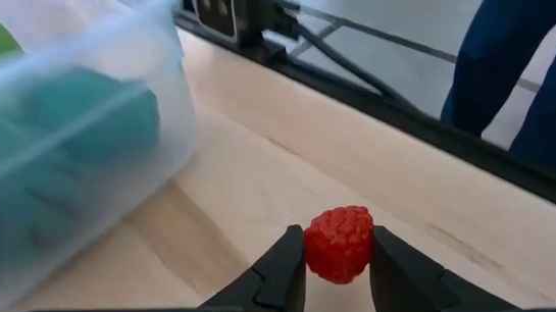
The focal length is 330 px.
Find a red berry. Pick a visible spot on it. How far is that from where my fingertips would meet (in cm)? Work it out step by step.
Where the fingertips would meet: at (342, 243), depth: about 11.0 cm
Red berry: at (339, 243), depth: about 9.7 cm
Forward = object depth - fingertip depth = 9.7 - 11.0 = -1.3 cm
Right of the fingertips: about -0.2 cm
Down from the fingertips: about -0.2 cm
Straight-line distance = sqrt(forward^2 + right^2 + down^2) = sqrt((-1.3)^2 + (-0.2)^2 + (-0.2)^2) = 1.3 cm
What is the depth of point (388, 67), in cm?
153.8
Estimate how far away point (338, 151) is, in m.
0.181
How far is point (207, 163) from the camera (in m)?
0.179
